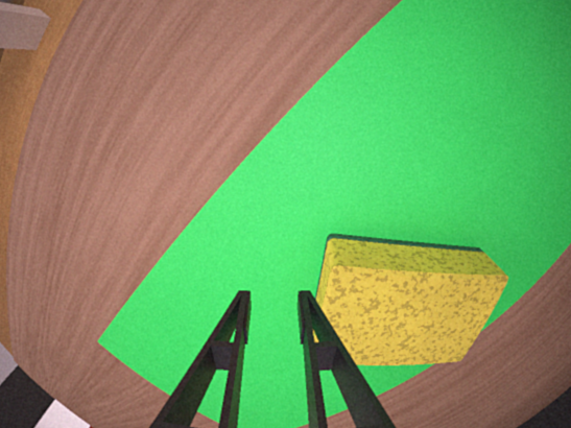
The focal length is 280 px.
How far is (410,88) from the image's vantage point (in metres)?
0.13

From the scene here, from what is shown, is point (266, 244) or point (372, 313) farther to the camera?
point (266, 244)

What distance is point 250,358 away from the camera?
21.0 centimetres

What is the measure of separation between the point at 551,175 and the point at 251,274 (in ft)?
0.76

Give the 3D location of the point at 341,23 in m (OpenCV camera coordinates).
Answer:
(0.032, -0.100, 0.119)

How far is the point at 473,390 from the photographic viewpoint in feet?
0.73

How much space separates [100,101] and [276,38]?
0.12 meters

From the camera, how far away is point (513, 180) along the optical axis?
0.453 feet

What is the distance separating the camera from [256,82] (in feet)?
0.44

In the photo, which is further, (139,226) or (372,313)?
(139,226)

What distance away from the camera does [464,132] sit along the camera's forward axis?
132 millimetres

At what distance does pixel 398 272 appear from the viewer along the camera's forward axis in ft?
0.41

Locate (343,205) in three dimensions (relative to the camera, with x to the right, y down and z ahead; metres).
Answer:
(0.033, -0.005, 0.154)

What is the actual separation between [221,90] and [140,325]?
0.680ft

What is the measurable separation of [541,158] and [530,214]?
0.135ft

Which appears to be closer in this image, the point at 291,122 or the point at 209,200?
the point at 291,122

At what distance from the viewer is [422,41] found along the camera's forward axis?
0.12 metres
